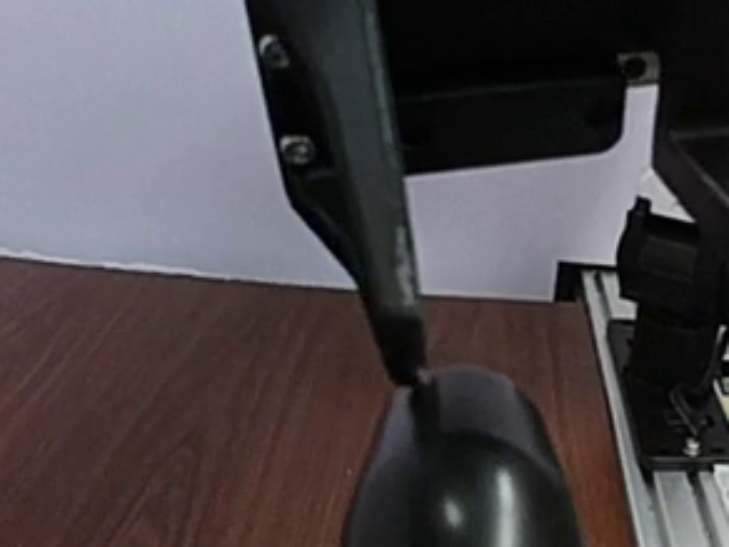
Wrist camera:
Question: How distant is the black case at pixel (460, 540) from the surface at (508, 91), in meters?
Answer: 0.112m

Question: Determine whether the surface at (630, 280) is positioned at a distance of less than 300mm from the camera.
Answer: nope

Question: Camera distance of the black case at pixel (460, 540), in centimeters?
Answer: 7.0cm

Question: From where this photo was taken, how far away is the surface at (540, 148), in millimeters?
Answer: 171mm

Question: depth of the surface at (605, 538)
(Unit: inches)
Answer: 17.9in

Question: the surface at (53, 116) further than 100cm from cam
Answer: nope

